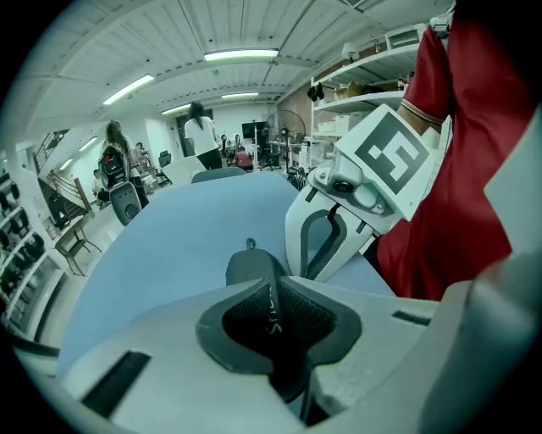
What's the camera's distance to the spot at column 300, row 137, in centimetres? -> roughly 346.2 cm
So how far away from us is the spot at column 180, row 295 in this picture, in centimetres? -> roughly 15.2 cm
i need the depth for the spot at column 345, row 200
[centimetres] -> roughly 12.2 cm
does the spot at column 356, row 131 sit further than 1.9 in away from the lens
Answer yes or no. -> yes
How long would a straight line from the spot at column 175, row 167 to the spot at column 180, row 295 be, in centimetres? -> roughly 91.0 cm
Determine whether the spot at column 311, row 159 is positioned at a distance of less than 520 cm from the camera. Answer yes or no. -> yes
